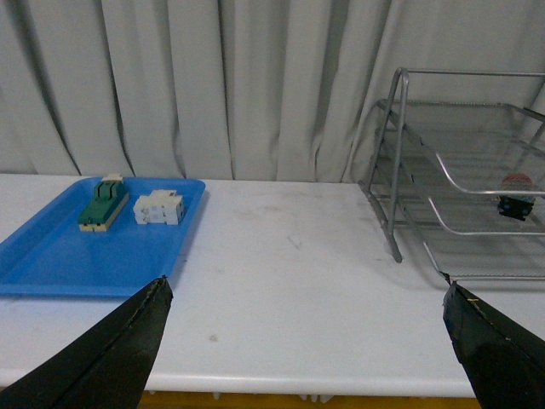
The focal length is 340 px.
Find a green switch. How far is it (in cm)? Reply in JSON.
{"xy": [103, 204], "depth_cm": 58.2}
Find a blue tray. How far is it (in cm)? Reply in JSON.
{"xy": [52, 256], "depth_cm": 51.8}
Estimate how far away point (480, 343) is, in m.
0.083
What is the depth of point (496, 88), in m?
0.627
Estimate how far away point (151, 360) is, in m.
0.090
